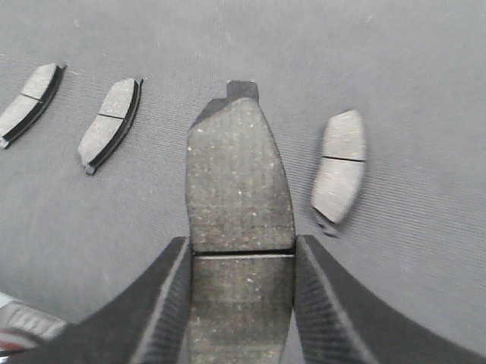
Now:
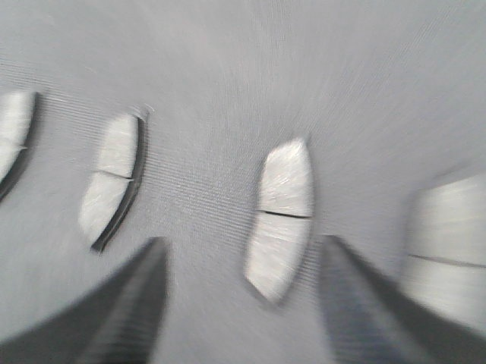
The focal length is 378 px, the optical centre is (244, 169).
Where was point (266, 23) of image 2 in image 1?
[234, 28]
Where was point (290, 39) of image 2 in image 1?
[250, 38]
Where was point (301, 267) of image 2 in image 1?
hidden
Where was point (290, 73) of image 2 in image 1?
[248, 58]
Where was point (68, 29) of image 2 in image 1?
[89, 29]
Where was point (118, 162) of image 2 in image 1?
[116, 108]
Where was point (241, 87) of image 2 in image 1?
[213, 65]
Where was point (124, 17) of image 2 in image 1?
[133, 23]
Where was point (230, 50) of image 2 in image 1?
[208, 43]
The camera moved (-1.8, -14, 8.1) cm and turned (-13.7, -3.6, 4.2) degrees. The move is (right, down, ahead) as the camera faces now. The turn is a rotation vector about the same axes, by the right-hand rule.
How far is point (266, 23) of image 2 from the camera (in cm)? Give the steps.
In image 1: (234, 28)
Lens distortion: small
With the camera's turn undone = (234, 28) rotated by (13.7, 3.6, -4.2) degrees = (243, -87)
Shift in y = -87 - 23 = -110 px
Pixels from centre = -87 - 169 = -256 px
Depth = (focal length * move down - pixels from centre * move ahead) / shift = (378 * (-14) - (-256) * 8.1) / (-110) = (-5292 - (-2073.6)) / (-110) = -3218.4 / (-110) = 29.3 cm
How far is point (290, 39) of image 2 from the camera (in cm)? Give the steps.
In image 1: (250, 38)
Lens distortion: small
With the camera's turn undone = (250, 38) rotated by (13.7, 3.6, -4.2) degrees = (262, -76)
Shift in y = -76 - 39 = -115 px
Pixels from centre = -76 - 169 = -245 px
Depth = (focal length * move down - pixels from centre * move ahead) / shift = (378 * (-14) - (-245) * 8.1) / (-115) = (-5292 - (-1984.5)) / (-115) = -3307.5 / (-115) = 28.8 cm
